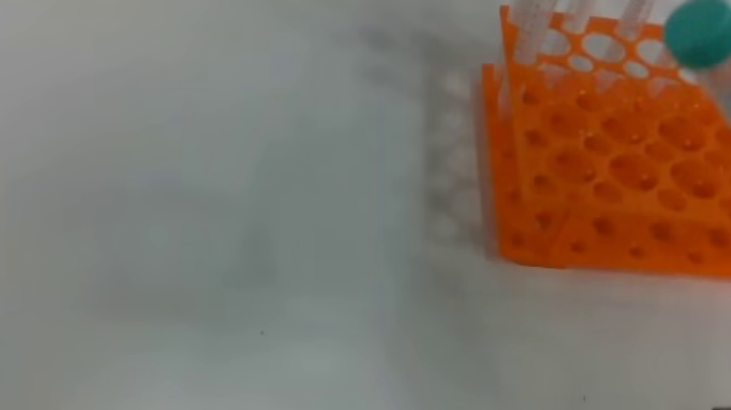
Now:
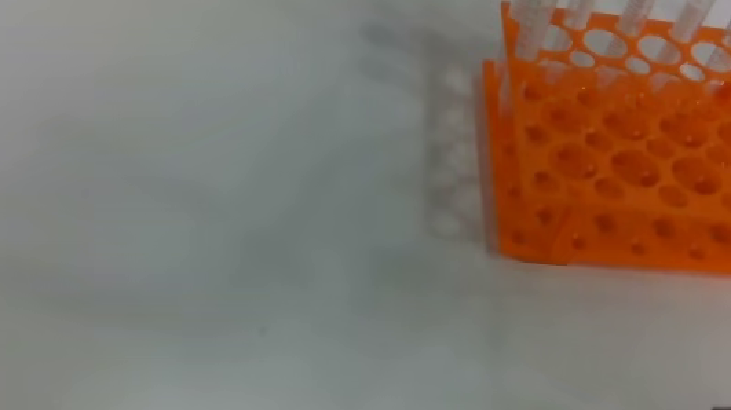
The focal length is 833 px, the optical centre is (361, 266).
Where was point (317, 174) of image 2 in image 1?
[316, 177]
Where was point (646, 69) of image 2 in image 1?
[644, 73]
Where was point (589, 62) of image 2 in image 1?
[588, 66]
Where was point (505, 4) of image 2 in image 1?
[504, 8]
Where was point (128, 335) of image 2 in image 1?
[128, 337]
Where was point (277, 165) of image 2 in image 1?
[277, 169]
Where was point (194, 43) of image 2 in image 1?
[195, 47]
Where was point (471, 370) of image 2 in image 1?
[470, 373]
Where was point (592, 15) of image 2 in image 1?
[591, 19]
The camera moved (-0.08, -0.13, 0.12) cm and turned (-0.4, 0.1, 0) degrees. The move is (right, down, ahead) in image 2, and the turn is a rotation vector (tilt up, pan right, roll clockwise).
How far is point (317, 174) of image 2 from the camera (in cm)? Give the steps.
Match in image 1: (316, 177)
Lens distortion: small
With the camera's turn undone = (316, 177) rotated by (0.4, -0.1, 0) degrees = (315, 171)
Parallax in y = 171 - 174 = -3 px, too small to triangulate
Depth by eye ≈ 51.0 cm
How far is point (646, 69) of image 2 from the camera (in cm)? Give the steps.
Match in image 1: (644, 73)
Lens distortion: small
With the camera's turn undone = (644, 73) rotated by (0.4, -0.1, 0) degrees = (643, 67)
Parallax in x = 643 - 646 = -3 px, too small to triangulate
Depth by eye ≈ 56.3 cm
